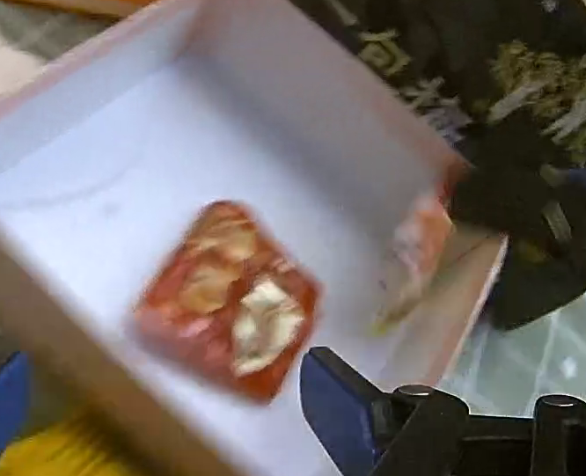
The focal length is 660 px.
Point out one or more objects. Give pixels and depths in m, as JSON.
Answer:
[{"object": "red snack packet", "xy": [232, 302], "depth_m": 0.271}, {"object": "pink box", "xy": [39, 306], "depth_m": 0.208}, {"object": "yellow packet", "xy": [74, 473], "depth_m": 0.201}]

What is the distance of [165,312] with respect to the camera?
25.7 centimetres

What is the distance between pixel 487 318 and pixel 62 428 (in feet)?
0.811

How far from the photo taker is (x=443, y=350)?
0.275 meters

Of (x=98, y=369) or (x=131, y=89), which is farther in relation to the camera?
(x=131, y=89)

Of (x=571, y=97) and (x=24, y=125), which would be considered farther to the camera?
(x=571, y=97)

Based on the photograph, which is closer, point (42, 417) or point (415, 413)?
point (415, 413)

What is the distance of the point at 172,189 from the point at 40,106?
7.9 centimetres

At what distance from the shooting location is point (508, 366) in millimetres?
358

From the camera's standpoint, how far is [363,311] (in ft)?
1.054

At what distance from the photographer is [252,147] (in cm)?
34.1

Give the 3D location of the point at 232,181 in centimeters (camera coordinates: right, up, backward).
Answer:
(-3.0, 2.8, -32.3)

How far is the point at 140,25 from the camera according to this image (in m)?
0.262

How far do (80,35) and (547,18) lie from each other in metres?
0.238

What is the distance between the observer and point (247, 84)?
35.5cm

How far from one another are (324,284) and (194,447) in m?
0.130

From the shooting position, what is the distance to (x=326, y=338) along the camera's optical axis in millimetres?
302

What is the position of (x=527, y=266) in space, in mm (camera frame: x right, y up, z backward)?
(130, -16, -348)
